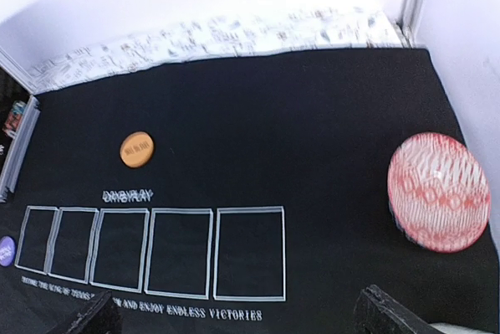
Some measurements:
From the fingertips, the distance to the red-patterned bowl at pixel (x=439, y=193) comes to twenty-seven centimetres.
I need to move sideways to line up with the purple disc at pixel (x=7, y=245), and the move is thirty-five centimetres left.
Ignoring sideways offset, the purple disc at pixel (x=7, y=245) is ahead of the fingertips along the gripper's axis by nineteen centimetres.
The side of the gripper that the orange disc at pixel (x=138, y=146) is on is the left.
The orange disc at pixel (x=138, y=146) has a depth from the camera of thirty-seven centimetres.
